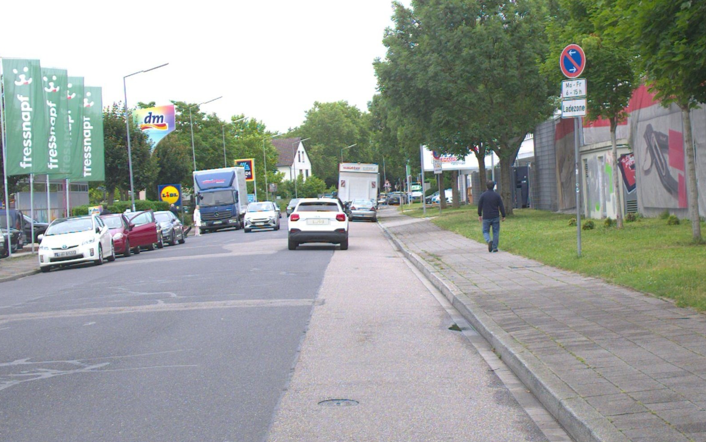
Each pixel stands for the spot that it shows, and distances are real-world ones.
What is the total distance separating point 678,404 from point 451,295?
1405 cm

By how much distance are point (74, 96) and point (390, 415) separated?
1874 inches

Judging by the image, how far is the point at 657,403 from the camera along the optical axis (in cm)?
983

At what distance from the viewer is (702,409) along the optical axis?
376 inches

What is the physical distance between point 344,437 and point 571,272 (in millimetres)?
15948

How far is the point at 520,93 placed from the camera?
57.7 metres

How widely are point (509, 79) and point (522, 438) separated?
4835 cm

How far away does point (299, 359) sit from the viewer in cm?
1438

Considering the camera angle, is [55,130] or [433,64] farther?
[433,64]

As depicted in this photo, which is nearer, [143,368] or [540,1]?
[143,368]

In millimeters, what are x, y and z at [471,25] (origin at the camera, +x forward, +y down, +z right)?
(58012, -7337, 4505)

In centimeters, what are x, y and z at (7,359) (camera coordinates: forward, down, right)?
(1521, 136, -342)

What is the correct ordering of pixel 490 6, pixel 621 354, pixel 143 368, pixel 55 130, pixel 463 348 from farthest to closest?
pixel 490 6 > pixel 55 130 > pixel 463 348 > pixel 143 368 > pixel 621 354

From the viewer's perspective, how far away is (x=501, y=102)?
57613 millimetres

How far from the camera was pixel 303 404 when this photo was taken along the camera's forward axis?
1124 centimetres

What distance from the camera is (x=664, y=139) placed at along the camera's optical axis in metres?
44.3

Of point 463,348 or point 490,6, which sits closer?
point 463,348

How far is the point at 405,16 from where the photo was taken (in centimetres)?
6151

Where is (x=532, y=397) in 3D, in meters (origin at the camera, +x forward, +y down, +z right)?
(11.61, 1.33, 1.36)

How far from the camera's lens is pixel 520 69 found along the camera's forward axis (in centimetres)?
6100

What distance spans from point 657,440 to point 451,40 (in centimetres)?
5159

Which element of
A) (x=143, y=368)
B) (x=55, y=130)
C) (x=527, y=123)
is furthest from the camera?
(x=527, y=123)

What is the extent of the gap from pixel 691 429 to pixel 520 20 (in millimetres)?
49937
